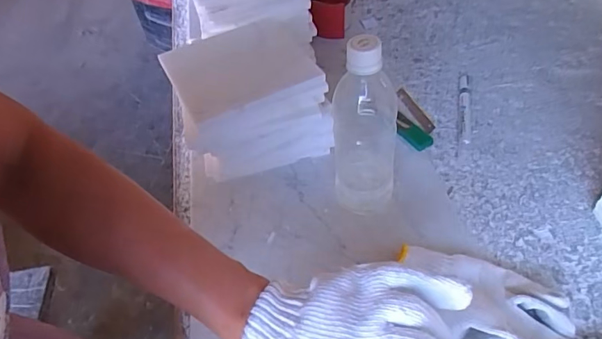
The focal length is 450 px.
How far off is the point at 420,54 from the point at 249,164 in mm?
365

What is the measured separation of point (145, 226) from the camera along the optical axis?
31.3 cm

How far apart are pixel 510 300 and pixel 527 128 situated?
0.283m

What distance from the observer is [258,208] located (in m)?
0.538

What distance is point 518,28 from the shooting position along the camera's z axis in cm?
76.7

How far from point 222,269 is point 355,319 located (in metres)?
0.099

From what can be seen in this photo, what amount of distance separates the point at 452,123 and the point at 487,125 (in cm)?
4.7

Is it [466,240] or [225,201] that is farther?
[225,201]

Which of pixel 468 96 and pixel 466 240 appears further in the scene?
pixel 468 96

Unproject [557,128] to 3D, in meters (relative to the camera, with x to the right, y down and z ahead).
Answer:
(0.340, -0.054, 0.602)

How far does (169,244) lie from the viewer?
0.313m

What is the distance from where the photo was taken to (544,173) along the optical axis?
0.555 meters

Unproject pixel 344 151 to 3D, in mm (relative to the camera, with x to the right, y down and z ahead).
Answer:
(49, -21, 513)

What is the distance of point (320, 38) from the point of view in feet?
2.560

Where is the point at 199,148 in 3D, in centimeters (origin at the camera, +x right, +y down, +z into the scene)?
(-11.0, -2.3, 49.2)

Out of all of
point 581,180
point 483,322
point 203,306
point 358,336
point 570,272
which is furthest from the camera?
point 581,180

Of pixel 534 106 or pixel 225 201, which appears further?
pixel 534 106

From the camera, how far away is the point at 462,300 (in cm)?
28.9

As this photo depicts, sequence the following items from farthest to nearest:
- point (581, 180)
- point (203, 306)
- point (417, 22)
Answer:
point (417, 22) > point (581, 180) > point (203, 306)

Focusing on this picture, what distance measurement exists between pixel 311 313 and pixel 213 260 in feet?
0.261

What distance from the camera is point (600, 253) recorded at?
0.477 metres

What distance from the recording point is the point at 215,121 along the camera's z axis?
46.9 centimetres

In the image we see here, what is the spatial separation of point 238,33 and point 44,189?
1.191 feet
